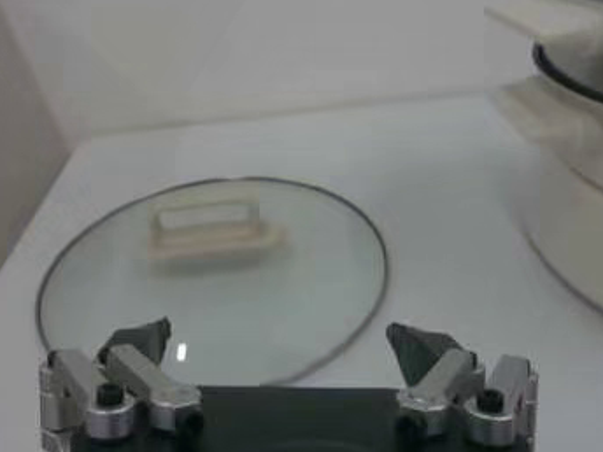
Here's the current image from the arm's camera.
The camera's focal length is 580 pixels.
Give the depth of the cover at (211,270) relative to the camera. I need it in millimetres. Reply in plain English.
The cover at (211,270) lies at roughly 475 millimetres from the camera.
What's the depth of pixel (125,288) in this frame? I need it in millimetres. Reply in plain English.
Looking through the camera, pixel (125,288) is about 464 millimetres away.
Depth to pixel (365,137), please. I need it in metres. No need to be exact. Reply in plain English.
Pixel (365,137) is at a depth of 0.65 metres.
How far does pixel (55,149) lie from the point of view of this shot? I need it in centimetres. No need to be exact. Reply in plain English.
In this image, the depth of pixel (55,149) is roughly 75 centimetres.
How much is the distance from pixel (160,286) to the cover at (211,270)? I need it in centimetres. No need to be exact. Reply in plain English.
Pixel (160,286) and the cover at (211,270) are 4 centimetres apart.
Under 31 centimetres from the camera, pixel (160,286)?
Nope.
